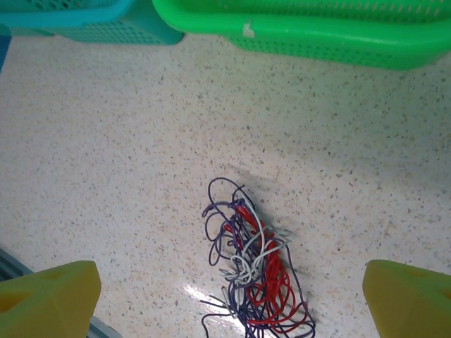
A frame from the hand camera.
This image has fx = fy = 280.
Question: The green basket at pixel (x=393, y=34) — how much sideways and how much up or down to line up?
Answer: right: 85 millimetres and up: 73 millimetres

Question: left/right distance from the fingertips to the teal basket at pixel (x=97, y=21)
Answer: left: 116 millimetres

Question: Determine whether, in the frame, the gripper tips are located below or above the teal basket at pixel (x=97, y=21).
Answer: below

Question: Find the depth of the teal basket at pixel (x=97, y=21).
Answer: 241 millimetres

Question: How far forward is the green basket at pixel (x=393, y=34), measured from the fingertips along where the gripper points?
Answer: 92 millimetres

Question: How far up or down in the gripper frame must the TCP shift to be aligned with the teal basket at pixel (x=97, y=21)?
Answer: up: 85 millimetres

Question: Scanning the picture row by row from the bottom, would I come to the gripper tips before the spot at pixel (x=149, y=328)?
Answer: no

